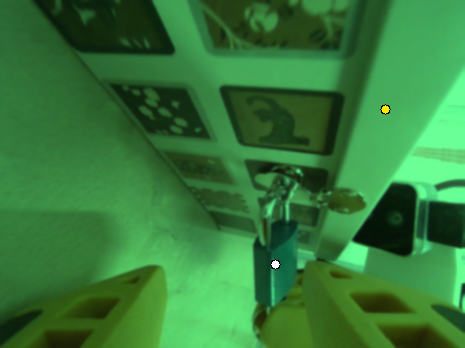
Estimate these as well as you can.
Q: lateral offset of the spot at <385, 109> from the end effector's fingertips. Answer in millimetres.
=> 32 mm to the right
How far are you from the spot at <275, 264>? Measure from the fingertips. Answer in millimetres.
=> 16 mm
